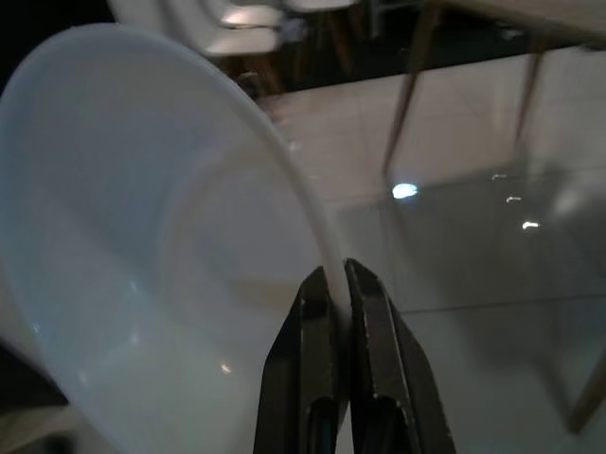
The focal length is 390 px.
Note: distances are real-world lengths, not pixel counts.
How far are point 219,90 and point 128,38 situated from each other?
0.084 feet

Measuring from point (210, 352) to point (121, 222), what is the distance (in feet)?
0.193

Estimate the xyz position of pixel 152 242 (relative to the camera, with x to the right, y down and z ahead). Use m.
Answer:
(-0.058, 0.005, 0.148)

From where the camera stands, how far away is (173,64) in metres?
0.085

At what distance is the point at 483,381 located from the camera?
839mm

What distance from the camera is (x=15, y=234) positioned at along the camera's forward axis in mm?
139

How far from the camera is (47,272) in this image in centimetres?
14.7

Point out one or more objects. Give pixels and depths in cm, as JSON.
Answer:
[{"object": "white plate", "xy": [152, 266], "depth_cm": 15.3}]

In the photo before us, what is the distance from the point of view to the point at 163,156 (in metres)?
0.125

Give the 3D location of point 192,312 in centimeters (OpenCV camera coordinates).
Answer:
(-4.4, 3.2, 15.2)

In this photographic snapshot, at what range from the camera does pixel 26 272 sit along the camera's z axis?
0.144 metres

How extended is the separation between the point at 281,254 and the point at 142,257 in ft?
0.216

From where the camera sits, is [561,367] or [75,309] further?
[561,367]

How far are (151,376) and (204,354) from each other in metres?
0.023

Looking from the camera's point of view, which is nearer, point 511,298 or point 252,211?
point 252,211

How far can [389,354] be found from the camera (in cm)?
7.0

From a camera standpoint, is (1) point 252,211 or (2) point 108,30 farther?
(1) point 252,211

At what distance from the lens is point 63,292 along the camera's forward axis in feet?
0.493
